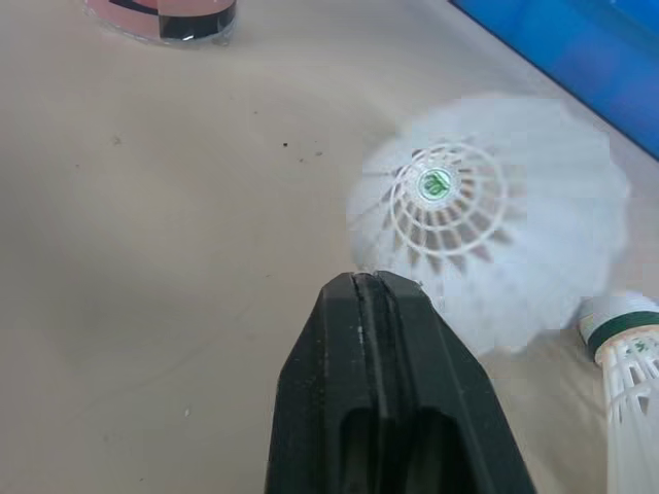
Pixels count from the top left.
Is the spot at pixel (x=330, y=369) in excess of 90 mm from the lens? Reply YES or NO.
NO.

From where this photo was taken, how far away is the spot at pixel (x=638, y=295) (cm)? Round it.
15 cm.

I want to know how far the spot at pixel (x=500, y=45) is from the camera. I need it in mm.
273 mm.

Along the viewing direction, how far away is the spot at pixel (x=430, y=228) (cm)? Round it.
14 cm.

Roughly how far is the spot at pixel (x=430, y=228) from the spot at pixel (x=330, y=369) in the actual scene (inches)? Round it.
4 in.

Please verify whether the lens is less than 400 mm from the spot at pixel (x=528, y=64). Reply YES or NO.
YES.

